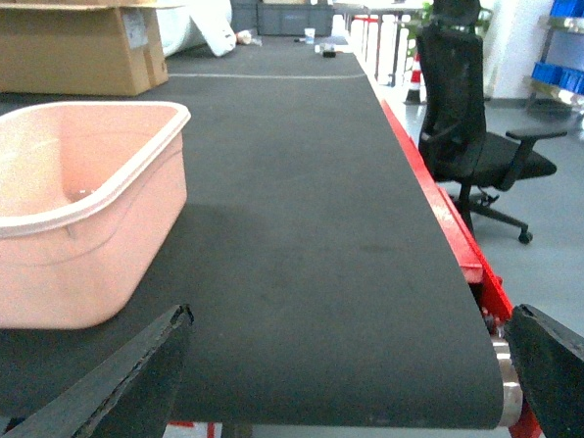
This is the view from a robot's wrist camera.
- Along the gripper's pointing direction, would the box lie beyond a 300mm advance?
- No
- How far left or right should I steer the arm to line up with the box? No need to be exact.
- Left 201mm
